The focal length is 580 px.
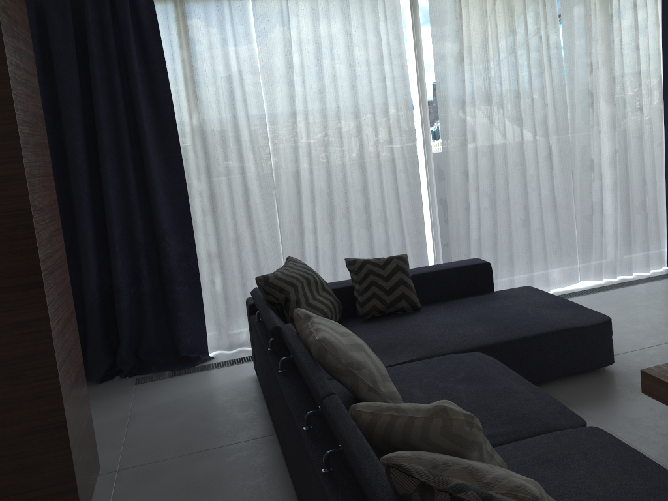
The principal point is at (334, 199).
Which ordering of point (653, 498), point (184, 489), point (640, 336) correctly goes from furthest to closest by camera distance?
1. point (640, 336)
2. point (184, 489)
3. point (653, 498)

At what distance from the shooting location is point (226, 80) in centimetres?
394

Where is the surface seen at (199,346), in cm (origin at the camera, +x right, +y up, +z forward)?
(-94, -103, 402)

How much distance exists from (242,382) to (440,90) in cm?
249

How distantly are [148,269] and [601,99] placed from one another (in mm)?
3765

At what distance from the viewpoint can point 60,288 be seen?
2.44 metres

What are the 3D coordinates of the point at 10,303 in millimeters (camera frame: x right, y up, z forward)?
(-1216, -393, 2167)

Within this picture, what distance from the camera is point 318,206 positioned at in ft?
13.9

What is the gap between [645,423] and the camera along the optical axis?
2596mm

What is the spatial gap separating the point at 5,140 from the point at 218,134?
1929mm

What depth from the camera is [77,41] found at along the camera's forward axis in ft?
12.1

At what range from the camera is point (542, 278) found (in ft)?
15.3

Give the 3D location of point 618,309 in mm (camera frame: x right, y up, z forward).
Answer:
(2028, -787, 4104)

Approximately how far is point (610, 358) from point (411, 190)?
5.88 feet

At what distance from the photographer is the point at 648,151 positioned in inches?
191

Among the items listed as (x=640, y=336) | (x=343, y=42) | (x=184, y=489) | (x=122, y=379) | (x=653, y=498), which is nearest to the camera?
(x=653, y=498)

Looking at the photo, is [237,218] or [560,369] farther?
[237,218]

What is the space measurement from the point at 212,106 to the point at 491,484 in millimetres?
3202

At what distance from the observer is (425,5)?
14.7ft

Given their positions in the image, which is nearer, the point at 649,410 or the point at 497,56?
the point at 649,410

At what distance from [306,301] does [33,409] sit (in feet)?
4.51

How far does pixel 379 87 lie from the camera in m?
4.24

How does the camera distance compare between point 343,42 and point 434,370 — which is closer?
point 434,370
